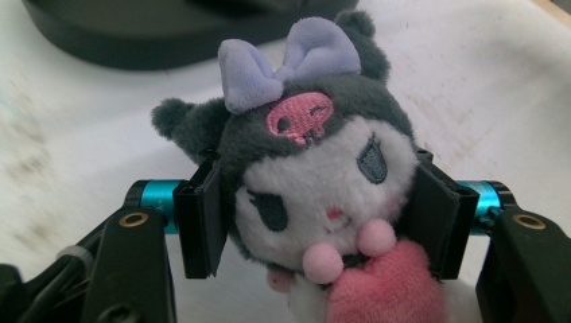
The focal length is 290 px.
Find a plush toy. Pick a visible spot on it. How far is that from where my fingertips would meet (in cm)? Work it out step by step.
Where the fingertips would meet: pixel (310, 180), depth ≈ 11.4 cm
Plush toy: pixel (306, 128), depth ≈ 8.4 cm
Forward = object depth - fingertip depth = 8.4 - 11.4 = -3.0 cm
Right of the fingertips ≈ -0.4 cm
Down from the fingertips ≈ -1.7 cm
Distance = √(forward² + right² + down²) = √((-3.0)² + (-0.4)² + (-1.7)²) = 3.5 cm
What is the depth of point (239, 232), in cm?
9.1
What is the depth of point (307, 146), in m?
0.08
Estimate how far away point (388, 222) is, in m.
0.09
